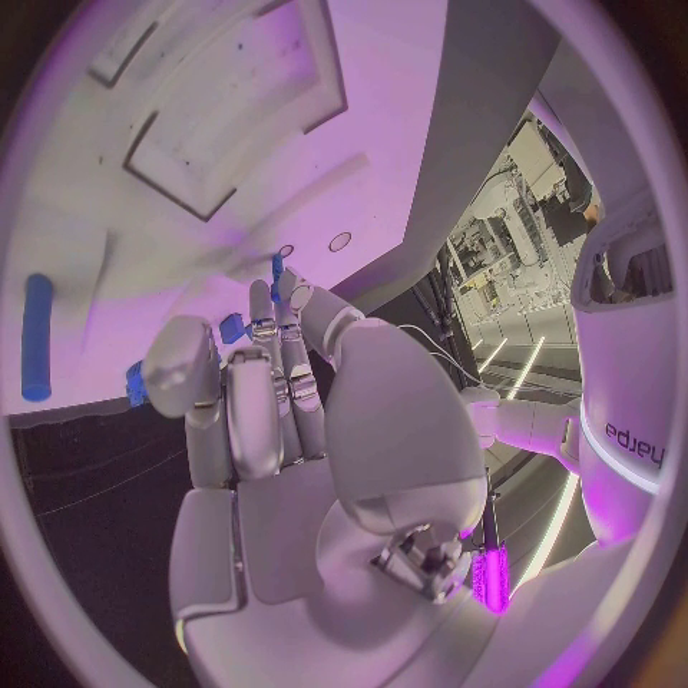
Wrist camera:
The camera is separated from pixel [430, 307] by 65.8 cm.
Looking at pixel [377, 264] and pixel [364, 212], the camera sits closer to pixel [364, 212].
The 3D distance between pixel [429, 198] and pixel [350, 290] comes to 17.5 cm.
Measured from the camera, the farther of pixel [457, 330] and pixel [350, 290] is pixel [457, 330].
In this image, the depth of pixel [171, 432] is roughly 56.4 cm.
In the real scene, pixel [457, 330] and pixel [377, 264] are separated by 127.2 cm, point to point.
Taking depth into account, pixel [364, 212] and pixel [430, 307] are 60.6 cm apart.
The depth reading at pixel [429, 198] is 17.3 cm.
